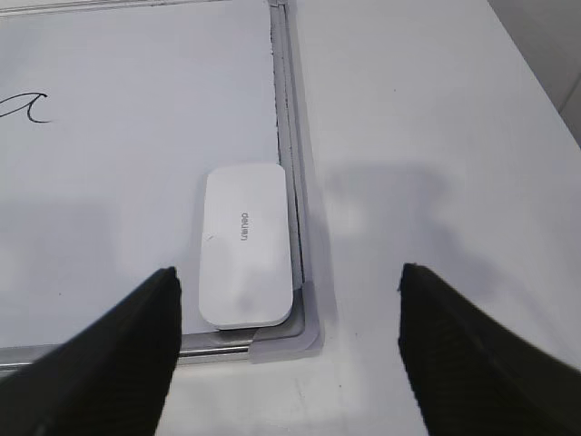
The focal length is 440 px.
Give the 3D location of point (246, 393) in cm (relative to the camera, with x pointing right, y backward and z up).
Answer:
(-3.0, -28.9, -12.4)

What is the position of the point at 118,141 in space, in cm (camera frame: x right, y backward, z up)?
(-16.3, -41.8, 5.6)

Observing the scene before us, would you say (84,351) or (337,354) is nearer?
(84,351)

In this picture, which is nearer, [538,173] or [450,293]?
[450,293]

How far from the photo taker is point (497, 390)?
70 mm

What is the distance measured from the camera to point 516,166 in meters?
0.389

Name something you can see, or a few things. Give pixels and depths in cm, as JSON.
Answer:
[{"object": "eraser", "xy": [247, 243], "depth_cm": 30.4}]

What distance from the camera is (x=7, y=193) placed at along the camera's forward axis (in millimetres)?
386

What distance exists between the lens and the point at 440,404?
0.313 feet

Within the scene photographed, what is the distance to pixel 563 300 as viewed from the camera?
317 millimetres

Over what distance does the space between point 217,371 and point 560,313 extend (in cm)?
23.9

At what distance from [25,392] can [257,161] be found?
33.5 cm

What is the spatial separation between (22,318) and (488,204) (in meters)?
0.364

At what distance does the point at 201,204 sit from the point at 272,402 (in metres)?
0.165

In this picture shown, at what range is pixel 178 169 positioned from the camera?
0.395m

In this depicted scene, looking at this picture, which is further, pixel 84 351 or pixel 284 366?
pixel 284 366

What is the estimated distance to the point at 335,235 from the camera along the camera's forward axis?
1.161ft

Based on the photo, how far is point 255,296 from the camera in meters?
0.284
